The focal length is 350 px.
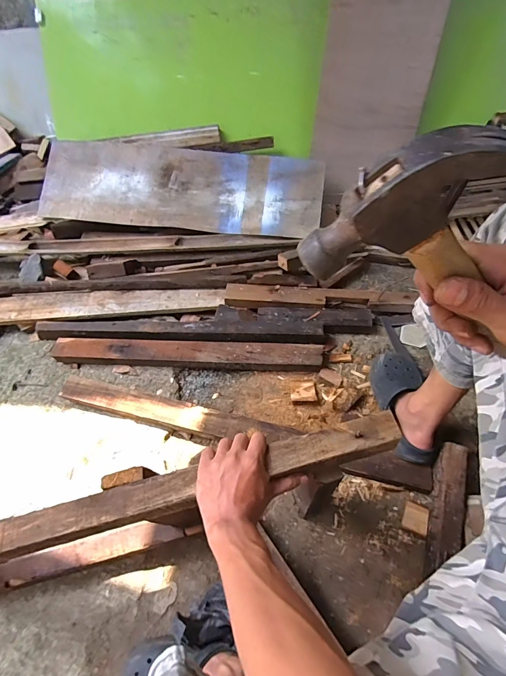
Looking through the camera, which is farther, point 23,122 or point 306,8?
point 23,122

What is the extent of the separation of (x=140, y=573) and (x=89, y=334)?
0.601 m

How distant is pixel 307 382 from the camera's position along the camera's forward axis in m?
0.898

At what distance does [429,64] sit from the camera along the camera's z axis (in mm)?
1089

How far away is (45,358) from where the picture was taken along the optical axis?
1.010 metres

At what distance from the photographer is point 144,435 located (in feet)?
2.847

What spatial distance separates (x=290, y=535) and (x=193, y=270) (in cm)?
75.6

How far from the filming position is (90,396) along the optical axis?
2.864ft

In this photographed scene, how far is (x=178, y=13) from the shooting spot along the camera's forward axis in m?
1.083

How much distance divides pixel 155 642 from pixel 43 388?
66.0 cm

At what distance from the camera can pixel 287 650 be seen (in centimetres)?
23.4

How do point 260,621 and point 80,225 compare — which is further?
point 80,225

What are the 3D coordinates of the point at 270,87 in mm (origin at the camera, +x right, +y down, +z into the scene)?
(57, -831, 1158)

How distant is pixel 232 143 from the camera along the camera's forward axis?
3.958 feet

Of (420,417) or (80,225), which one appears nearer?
(420,417)

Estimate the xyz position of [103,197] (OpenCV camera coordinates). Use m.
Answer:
(-0.495, -0.465, 1.153)

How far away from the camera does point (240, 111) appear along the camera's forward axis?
1.250m

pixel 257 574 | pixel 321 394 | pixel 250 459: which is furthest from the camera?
pixel 321 394

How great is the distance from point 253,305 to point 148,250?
1.372ft

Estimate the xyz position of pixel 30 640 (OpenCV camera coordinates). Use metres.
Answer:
(-0.423, 0.575, 0.663)

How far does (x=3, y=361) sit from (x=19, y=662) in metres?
0.716

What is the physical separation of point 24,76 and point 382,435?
1842 millimetres

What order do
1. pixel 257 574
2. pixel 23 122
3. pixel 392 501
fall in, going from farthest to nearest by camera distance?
pixel 23 122 > pixel 392 501 > pixel 257 574
